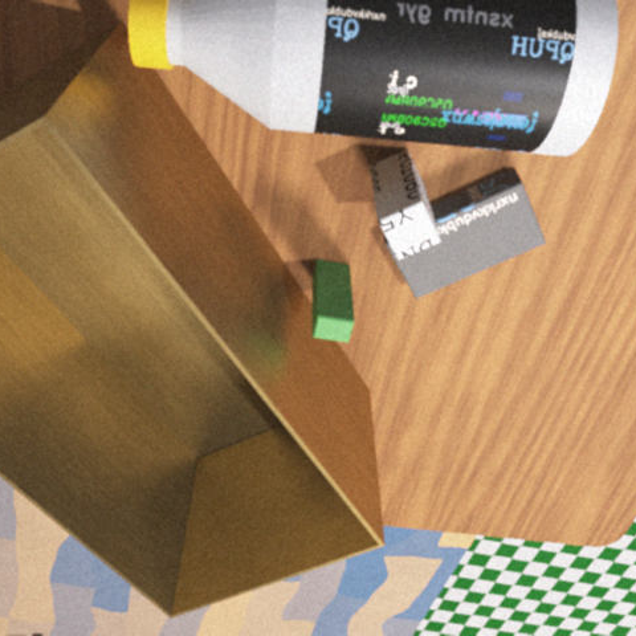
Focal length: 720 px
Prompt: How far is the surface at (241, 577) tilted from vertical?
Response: 0 deg

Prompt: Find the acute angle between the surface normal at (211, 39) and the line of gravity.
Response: 32 deg

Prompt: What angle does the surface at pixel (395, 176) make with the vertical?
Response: 0 deg

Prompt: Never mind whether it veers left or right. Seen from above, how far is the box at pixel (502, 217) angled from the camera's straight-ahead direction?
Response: 62 deg

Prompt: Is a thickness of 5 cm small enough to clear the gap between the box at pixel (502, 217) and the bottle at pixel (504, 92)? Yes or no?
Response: no

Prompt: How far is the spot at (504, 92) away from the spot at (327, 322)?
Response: 13 cm

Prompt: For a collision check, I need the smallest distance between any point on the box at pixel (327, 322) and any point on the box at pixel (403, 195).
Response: 4 cm

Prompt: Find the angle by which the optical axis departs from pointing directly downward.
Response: 36 deg

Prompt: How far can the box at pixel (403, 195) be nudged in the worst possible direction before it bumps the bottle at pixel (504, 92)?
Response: 2 cm

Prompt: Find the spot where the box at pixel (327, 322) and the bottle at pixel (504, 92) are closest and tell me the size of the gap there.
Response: 8 cm

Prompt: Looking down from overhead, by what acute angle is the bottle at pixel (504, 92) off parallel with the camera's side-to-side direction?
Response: 5 deg

